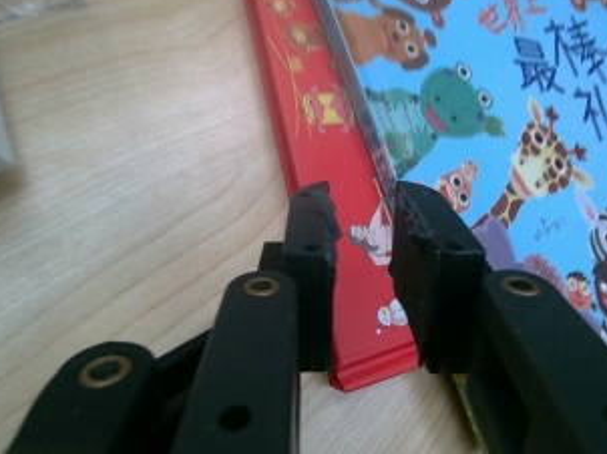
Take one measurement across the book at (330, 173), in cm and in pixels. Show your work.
True span ≈ 3.3 cm
Edges: (285, 184), (369, 165)
Apparent span = √((369 − 285)² + (184 − 165)²) = 86 px
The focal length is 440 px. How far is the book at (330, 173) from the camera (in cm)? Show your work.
Depth = focal length × true span / apparent span = 440 × 3.3 / 86 = 16.9 cm
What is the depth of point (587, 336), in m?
0.06
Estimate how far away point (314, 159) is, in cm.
15.6
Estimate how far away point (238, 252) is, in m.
0.15
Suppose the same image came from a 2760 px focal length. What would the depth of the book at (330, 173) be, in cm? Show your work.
Depth = focal length × true span / apparent span = 2760 × 3.3 / 86 = 105.9 cm
